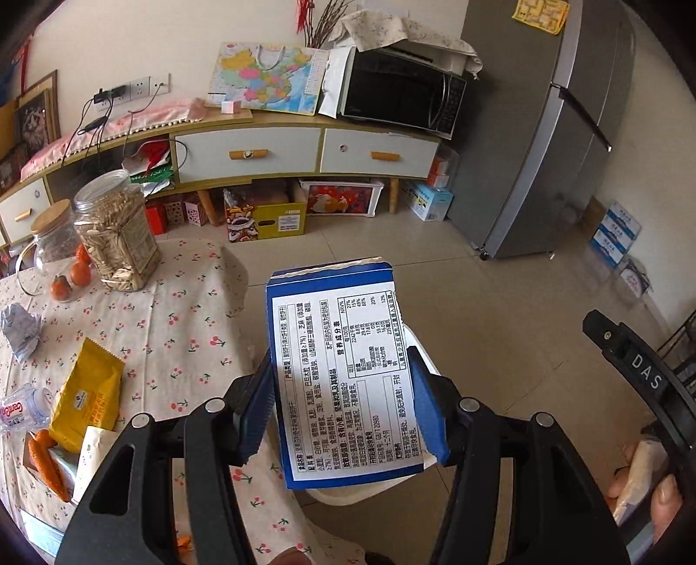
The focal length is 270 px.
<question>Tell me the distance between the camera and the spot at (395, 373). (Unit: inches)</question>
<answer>4.1</answer>
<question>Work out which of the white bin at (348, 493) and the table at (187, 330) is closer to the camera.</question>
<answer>white bin</answer>
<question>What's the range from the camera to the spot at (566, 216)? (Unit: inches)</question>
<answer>40.3</answer>
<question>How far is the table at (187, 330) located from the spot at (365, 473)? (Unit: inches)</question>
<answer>10.6</answer>
